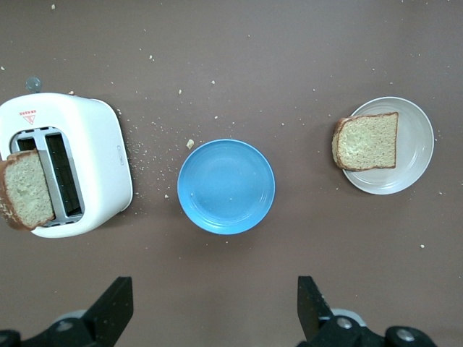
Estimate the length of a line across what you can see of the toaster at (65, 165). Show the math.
Physical span ≈ 21.6 cm
Edge pixels: (48, 92), (82, 233)
Span in pixels = sqrt((82 - 48)^2 + (233 - 92)^2) = 145 px
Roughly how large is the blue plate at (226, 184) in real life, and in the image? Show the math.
Physical span ≈ 19.8 cm
Edge pixels: (177, 187), (274, 187)
Span in pixels = 274 - 177 = 97 px
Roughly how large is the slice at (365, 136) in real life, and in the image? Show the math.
Physical span ≈ 10.7 cm
Edge pixels: (364, 115), (368, 169)
Span in pixels = sqrt((368 - 364)^2 + (169 - 115)^2) = 54 px
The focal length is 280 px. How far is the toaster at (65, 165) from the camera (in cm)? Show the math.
Depth = focal length * physical span / span in pixels = 280 * 21.6 / 145 = 41.7 cm
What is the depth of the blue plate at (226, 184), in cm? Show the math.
Depth = focal length * physical span / span in pixels = 280 * 19.8 / 97 = 57.2 cm
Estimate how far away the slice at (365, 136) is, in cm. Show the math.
Depth = focal length * physical span / span in pixels = 280 * 10.7 / 54 = 55.5 cm
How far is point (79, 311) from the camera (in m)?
0.635
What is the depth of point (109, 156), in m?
0.487
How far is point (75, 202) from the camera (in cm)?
45.7
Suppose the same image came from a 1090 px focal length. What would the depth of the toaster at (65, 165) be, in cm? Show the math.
Depth = focal length * physical span / span in pixels = 1090 * 21.6 / 145 = 162.4 cm
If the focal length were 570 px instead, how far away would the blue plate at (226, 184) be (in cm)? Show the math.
Depth = focal length * physical span / span in pixels = 570 * 19.8 / 97 = 116.4 cm
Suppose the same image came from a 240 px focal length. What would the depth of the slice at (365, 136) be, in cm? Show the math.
Depth = focal length * physical span / span in pixels = 240 * 10.7 / 54 = 47.6 cm
